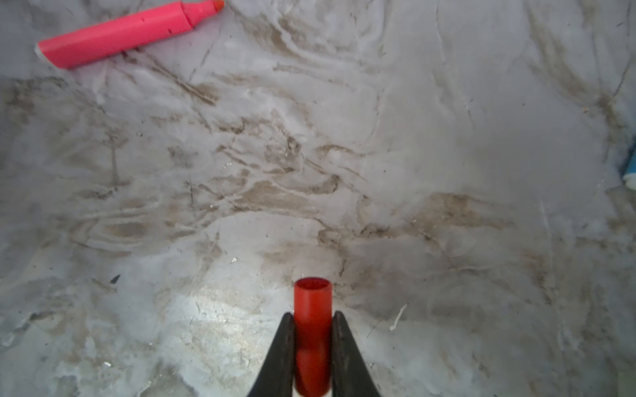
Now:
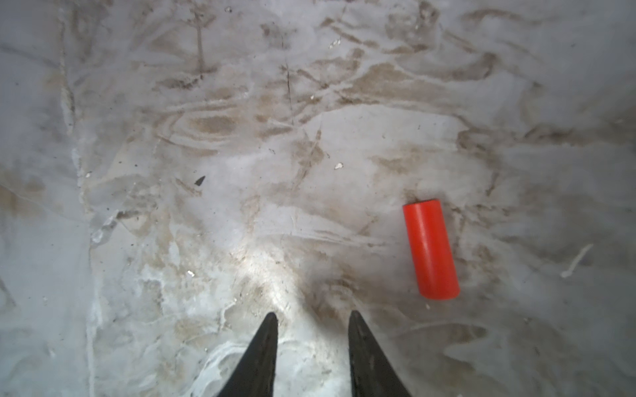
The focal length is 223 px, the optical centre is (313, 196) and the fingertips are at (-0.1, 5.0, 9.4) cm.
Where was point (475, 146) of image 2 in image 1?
[330, 241]
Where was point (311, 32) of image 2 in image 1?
[209, 155]
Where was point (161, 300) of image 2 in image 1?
[77, 394]
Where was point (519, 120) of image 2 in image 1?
[356, 221]
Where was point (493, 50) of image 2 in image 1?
[337, 172]
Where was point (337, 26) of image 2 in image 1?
[229, 152]
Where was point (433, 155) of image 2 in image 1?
[302, 248]
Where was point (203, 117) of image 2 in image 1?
[117, 224]
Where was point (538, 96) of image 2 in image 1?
[366, 205]
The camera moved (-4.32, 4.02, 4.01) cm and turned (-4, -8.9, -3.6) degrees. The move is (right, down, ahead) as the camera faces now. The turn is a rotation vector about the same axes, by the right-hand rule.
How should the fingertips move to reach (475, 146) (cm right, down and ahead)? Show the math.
Same point in image 1: (330, 241)
Lens distortion: small
With the camera's turn undone = (330, 241) rotated by (4, 8.9, 3.6) degrees = (363, 228)
Parallax in x = 363 - 475 = -112 px
Pixels from centre = 363 - 313 = 50 px
Depth = (focal length * move right - pixels from centre * move ahead) / parallax = (223 * (-4.32) - 50 * 4.01) / (-112) = (-963.36 - 200.5) / (-112) = -1163.86 / (-112) = 10.4 cm
Right of the camera = (x - centre x) * depth / focal length = (475 - 313) * 10.4 / 223 = 7.6 cm
Down from the camera = (y - centre y) * depth / focal length = (146 - 196) * 10.4 / 223 = -2.3 cm
From the fingertips = (right, down, depth) - fingertips = (7.6, -2.3, 10.4) - (-0.1, 5.0, 9.4) = (7.7, -7.3, 1.0) cm
Between the fingers? no
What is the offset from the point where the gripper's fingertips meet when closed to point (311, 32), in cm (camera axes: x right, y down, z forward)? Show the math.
Same point in image 1: (209, 155)
Lens distortion: small
With the camera's turn undone = (209, 155) rotated by (4, 8.9, 3.6) degrees = (250, 136)
Parallax in y = 136 - 32 = 104 px
Pixels from centre = 136 - 196 = -60 px
Depth = (focal length * move down - pixels from centre * move ahead) / parallax = (223 * 4.02 - (-60) * 4.01) / 104 = (896.46 - (-240.6)) / 104 = 1137.06 / 104 = 10.9 cm
Right of the camera: about -0.1 cm
Down from the camera: about -7.5 cm
From the fingertips = (right, down, depth) - fingertips = (-0.1, -7.5, 10.9) - (-0.1, 5.0, 9.4) = (0.0, -12.5, 1.5) cm
Between the fingers? no
